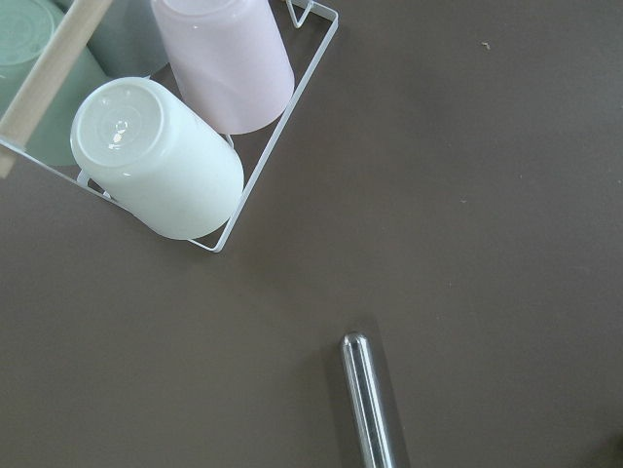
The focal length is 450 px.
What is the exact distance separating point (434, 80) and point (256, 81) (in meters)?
0.19

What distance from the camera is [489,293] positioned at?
0.35 meters

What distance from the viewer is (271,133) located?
0.38 meters

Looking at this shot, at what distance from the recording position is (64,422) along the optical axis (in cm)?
35.4

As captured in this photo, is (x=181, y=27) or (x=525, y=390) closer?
(x=181, y=27)

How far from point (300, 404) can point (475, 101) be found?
0.931 ft

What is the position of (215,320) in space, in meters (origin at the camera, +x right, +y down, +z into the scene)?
(-0.077, 0.067, 0.361)

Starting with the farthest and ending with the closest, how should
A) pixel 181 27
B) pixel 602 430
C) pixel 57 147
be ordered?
pixel 602 430 > pixel 57 147 > pixel 181 27

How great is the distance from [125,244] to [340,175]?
0.19m

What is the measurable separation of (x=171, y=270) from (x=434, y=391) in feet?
0.75

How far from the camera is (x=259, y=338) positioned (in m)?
0.36

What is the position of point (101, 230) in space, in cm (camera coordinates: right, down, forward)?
(-17.5, -0.5, 37.6)

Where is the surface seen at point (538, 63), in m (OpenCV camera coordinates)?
(0.191, -0.146, 0.381)

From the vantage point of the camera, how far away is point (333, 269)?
0.36 meters

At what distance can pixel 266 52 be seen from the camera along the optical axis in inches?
9.96

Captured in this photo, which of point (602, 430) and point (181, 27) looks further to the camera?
point (602, 430)

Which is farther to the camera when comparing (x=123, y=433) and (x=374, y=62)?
(x=374, y=62)

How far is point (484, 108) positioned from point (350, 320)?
20.7 centimetres

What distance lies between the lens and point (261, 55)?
9.84 inches

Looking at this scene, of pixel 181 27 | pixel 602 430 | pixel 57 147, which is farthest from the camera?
pixel 602 430

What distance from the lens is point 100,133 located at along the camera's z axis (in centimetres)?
21.6

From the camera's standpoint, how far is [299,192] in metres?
0.37

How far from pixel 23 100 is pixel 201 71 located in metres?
0.09
